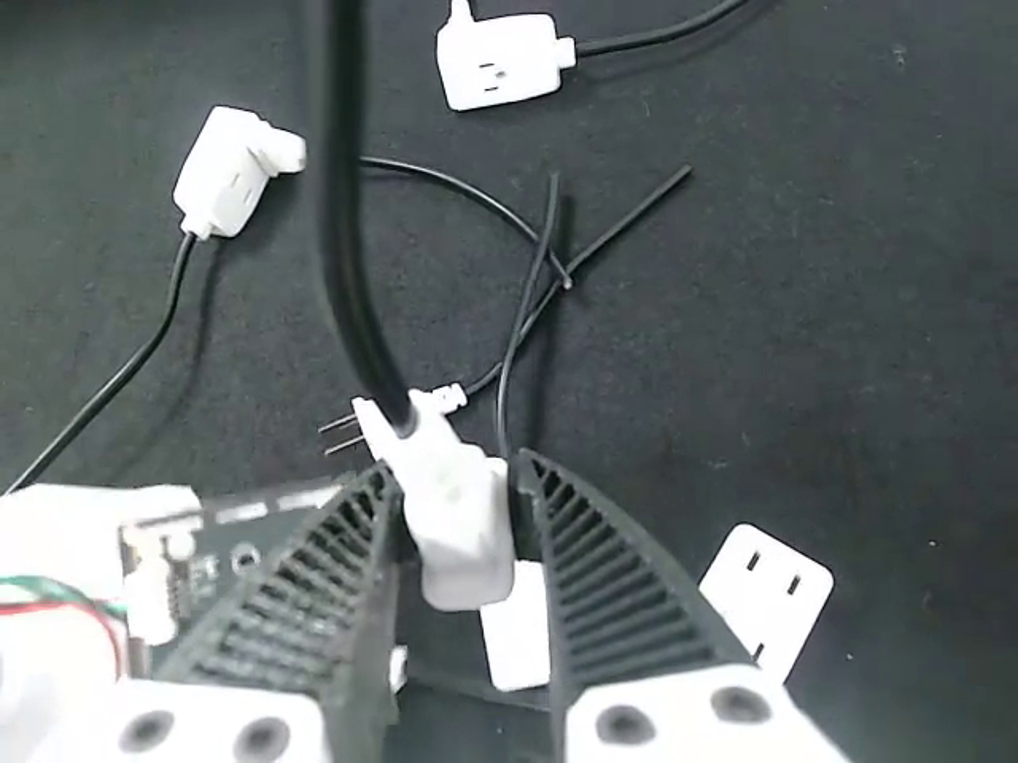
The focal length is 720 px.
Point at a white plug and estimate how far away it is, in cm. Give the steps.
Location: (506, 59)
Opposite edges: (436, 55), (575, 55)
Size in the image = 575 - 436 = 139 px
True size ≈ 5.8 cm
Distance from the camera = focal length × true size / size in the image = 720 × 5.8 / 139 = 30.0 cm
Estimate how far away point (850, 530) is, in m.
0.216
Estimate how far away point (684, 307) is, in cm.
25.6
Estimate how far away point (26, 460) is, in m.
0.283
